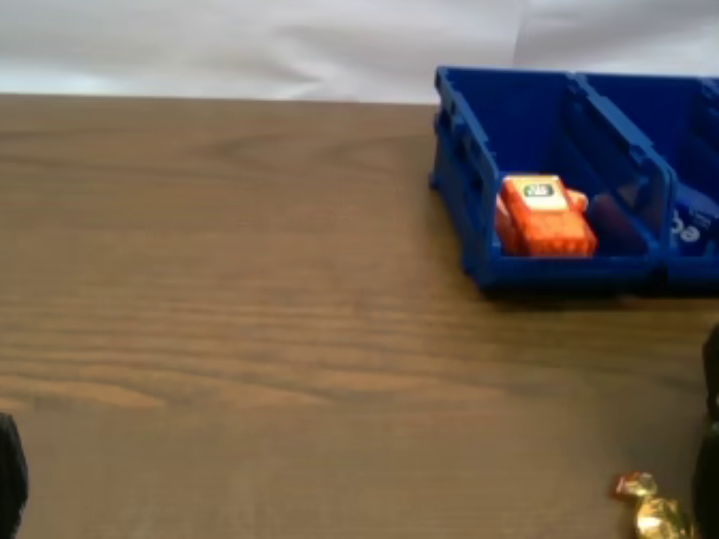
Query: Report the distance the gold wrapper at [662, 522] lies ahead of the fingertips along the gripper's heading.
A. 2.7 cm
B. 26.2 cm
C. 5.7 cm
D. 12.2 cm
Result: D
Query: lateral delta fingertips to the blue three-compartment tray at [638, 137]
A. left 15.0 cm
B. right 15.0 cm
Result: B
Query: Is the gold wrapper at [662, 522] on the gripper's right or left side?
A. left
B. right
Result: B
Query: If the gripper moves 80 cm in the direction it points, is it still short of the blue three-compartment tray, or not?
A. Yes
B. No
Result: B
Query: For the hand to aim right at the gold wrapper at [662, 522], up or down according to its camera?
A. up
B. down
Result: B
